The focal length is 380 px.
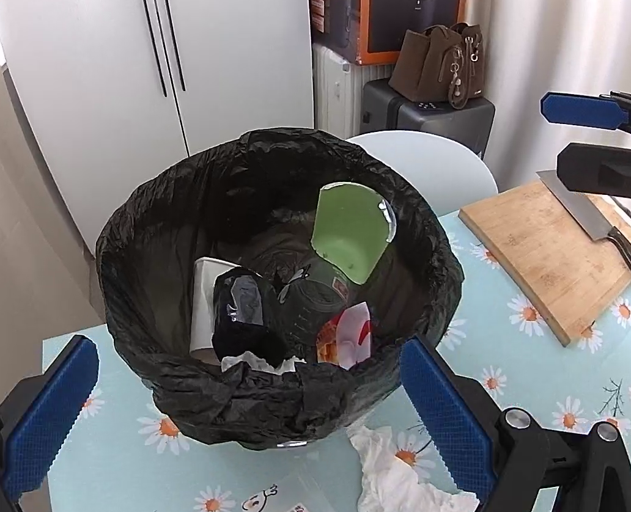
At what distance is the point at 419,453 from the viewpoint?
12.57 inches

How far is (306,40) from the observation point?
1151 mm

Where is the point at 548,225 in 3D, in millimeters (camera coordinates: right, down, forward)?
(369, -40, 507)

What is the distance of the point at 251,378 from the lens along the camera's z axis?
0.173m

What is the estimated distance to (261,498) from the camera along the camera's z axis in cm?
27.2

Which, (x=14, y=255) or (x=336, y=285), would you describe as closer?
(x=336, y=285)

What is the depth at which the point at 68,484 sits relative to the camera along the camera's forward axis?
263 mm

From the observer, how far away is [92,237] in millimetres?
1318

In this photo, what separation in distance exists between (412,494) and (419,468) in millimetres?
27

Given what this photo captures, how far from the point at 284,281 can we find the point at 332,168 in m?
0.137

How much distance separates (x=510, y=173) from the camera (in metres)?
1.151

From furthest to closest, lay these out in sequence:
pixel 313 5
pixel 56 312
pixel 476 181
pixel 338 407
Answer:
pixel 313 5 → pixel 56 312 → pixel 476 181 → pixel 338 407

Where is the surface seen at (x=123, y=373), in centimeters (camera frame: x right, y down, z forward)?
(-20.3, 13.1, 35.7)

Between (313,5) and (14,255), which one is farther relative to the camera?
(313,5)

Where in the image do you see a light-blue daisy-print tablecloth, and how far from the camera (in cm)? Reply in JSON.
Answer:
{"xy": [139, 497], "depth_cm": 27.1}

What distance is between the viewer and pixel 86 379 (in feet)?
0.298

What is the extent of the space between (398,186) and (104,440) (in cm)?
36.6

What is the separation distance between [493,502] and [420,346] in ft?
0.194
